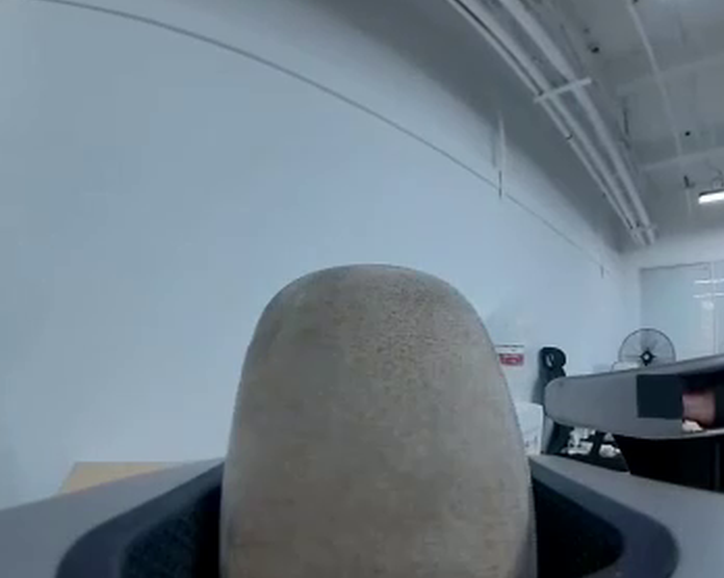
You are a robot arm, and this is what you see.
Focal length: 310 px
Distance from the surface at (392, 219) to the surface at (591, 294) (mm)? Roughly 2824 mm.
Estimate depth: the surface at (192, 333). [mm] The camera is 894 mm from the surface at (192, 333).
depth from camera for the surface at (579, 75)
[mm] 1617 mm from the camera.
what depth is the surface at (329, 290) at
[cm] The camera is 10.2 cm from the surface at (329, 290).
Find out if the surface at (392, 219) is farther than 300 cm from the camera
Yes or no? No
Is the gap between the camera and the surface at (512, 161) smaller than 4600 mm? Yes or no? Yes
